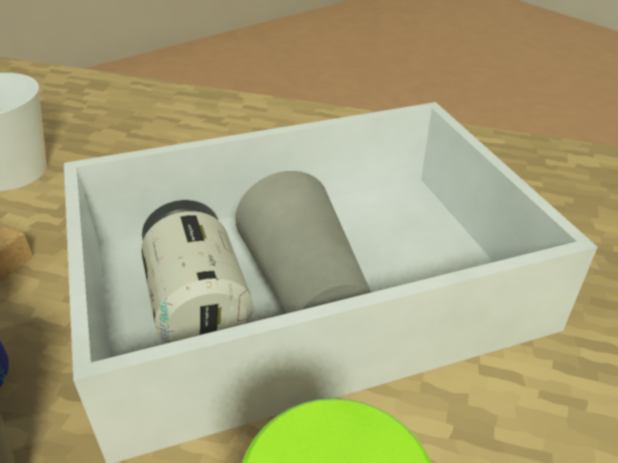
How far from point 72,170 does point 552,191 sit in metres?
0.402

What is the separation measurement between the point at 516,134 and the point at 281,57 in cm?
256.7

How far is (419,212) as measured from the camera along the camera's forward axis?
0.499m

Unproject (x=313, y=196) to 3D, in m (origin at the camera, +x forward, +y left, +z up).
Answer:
(0.402, -0.003, 0.024)

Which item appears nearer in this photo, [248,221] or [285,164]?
[248,221]

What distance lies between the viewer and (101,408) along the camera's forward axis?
0.294 m

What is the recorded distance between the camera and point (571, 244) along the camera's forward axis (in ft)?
1.165

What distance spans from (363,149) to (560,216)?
175 millimetres

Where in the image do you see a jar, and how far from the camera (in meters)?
[192, 272], 0.350 meters

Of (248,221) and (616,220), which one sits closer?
(248,221)

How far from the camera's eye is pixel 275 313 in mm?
408

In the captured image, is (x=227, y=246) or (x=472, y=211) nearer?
(x=227, y=246)

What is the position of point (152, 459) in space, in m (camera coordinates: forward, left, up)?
(0.326, 0.087, -0.126)

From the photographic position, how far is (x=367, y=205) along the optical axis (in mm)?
506

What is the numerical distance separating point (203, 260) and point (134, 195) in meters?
0.121

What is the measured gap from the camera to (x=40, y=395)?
1.174ft

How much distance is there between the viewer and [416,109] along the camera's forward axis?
490mm

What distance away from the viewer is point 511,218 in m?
0.417
